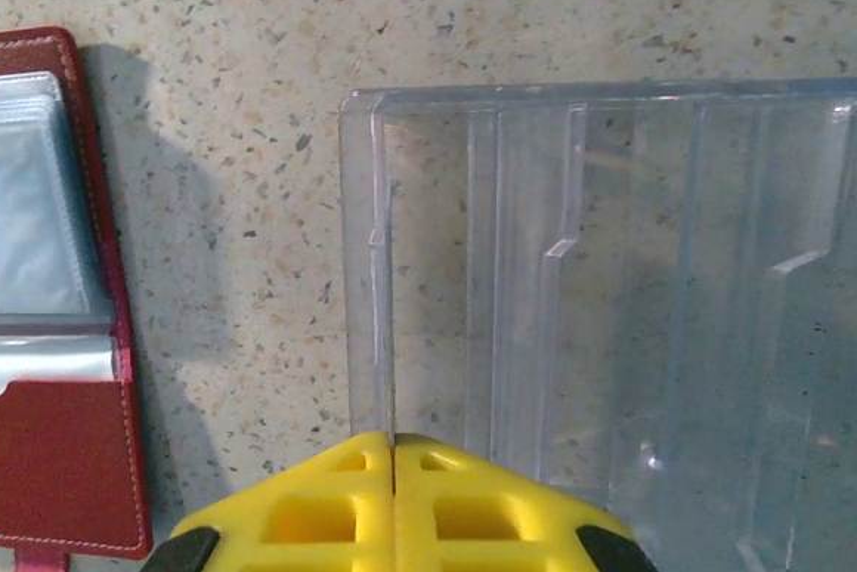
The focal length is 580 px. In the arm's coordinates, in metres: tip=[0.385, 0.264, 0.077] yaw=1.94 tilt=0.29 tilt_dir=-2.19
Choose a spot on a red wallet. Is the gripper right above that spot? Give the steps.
Red wallet: at (34, 467)
Going straight down, the gripper lands at: (431, 326)
Offset right in the picture ~ -0.125 m
Offset up in the picture ~ -0.052 m
Picture right, in the arm's axes = (cos(yaw), sin(yaw)) = (cos(1.94), sin(1.94)) = (-0.361, 0.933)
Picture up, in the arm's axes = (-sin(yaw), cos(yaw)) = (-0.933, -0.361)
Move = offset right * picture right + offset up * picture up = -0.125 * (-0.361, 0.933) + (-0.052) * (-0.933, -0.361) = (0.094, -0.098) m
New position = tip + move = (0.385, 0.264) + (0.094, -0.098) = (0.479, 0.166) m
Length of the move = sqrt(0.094**2 + (-0.098)**2) = 0.136 m
Lined up (within 0.02 m)? 0.136 >= 0.02, so no
